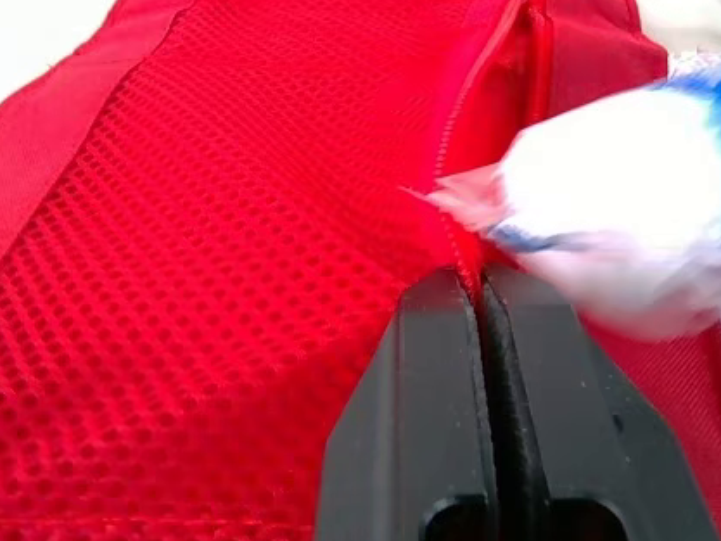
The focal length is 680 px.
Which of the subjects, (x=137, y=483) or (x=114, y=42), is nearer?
(x=137, y=483)

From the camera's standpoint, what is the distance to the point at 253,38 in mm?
168

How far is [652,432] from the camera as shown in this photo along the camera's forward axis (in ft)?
0.202

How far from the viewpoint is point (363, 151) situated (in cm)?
13.3

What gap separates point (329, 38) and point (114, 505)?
0.114 metres

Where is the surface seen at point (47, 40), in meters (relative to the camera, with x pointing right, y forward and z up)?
(-0.097, 0.212, 0.071)

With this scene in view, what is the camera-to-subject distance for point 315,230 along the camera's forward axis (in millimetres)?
121

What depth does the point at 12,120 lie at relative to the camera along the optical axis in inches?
6.39

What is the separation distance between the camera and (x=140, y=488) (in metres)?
0.100

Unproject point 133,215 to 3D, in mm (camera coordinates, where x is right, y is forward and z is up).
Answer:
(-43, 133, 11)

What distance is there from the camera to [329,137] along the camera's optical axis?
137mm

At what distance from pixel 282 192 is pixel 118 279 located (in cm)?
3.3

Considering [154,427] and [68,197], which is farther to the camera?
[68,197]

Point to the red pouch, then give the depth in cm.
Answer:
(196, 239), 12.6 cm

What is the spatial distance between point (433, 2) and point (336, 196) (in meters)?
0.080

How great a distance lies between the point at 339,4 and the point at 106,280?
0.324 feet

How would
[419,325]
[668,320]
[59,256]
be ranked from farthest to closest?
[59,256]
[668,320]
[419,325]

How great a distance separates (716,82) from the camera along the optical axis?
0.327ft
